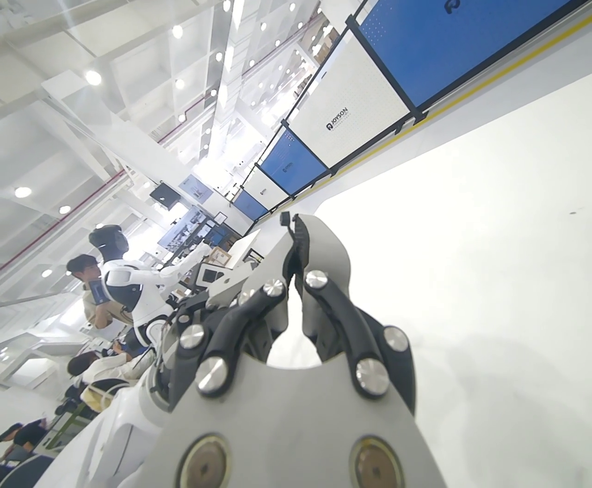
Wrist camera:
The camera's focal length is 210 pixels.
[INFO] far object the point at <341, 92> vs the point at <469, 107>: The point at <341, 92>
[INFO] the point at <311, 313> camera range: 0.1 m
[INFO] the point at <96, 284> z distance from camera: 1.0 m
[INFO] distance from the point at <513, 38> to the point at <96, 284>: 3.1 m
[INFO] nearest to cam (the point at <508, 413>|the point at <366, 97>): The point at <508, 413>
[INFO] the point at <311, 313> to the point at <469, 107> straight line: 2.3 m
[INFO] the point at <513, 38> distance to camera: 1.5 m
